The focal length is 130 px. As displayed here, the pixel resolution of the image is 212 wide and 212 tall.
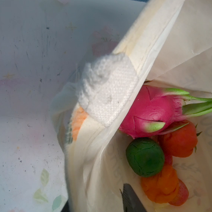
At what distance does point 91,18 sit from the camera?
38.2 cm

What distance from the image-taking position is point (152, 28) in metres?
0.08

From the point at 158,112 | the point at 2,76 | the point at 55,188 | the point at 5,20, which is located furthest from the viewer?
the point at 5,20

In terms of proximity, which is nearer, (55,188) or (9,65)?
(55,188)

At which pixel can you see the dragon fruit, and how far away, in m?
(151, 109), 0.184 m

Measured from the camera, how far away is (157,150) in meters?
0.20

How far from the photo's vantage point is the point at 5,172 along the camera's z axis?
0.758 ft

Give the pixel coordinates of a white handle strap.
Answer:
[108, 88]

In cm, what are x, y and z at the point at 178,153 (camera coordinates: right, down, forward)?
(12.3, 7.7, 21.4)

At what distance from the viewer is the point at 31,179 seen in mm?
240

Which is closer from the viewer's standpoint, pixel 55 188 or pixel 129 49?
pixel 129 49

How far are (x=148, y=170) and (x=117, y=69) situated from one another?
18.4 cm

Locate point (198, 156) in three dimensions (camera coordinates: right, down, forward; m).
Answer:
(0.170, 0.088, 0.230)

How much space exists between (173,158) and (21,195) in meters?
0.30

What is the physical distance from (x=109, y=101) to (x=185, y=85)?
0.652ft

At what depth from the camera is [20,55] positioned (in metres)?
0.30

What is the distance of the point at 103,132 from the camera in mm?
83

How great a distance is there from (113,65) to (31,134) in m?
0.26

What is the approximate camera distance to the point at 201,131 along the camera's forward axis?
23.3 centimetres
